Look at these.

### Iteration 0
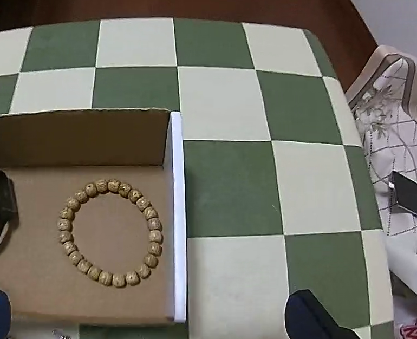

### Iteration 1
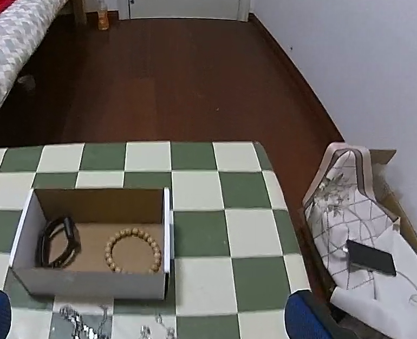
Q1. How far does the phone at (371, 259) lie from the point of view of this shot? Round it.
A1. Approx. 75 centimetres.

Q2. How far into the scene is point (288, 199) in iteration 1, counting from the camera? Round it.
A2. Approx. 114 centimetres.

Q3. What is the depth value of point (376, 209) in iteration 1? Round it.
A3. Approx. 89 centimetres.

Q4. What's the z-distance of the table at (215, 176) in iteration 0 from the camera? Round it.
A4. Approx. 26 centimetres.

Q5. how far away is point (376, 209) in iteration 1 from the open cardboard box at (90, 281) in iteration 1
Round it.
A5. Approx. 84 centimetres.

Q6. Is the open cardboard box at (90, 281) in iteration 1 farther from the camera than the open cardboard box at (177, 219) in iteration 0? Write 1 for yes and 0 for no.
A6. 1

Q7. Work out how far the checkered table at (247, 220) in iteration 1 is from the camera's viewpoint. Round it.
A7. Approx. 49 centimetres.

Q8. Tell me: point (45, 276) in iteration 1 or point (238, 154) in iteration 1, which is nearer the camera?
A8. Point (45, 276) in iteration 1.

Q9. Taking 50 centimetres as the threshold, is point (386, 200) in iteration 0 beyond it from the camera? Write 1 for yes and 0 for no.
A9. 1

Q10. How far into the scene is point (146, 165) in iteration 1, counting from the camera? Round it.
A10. Approx. 55 centimetres.

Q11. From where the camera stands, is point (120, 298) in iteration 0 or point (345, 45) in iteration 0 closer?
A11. Point (120, 298) in iteration 0.

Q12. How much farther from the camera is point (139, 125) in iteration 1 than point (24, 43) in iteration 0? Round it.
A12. 103 centimetres.

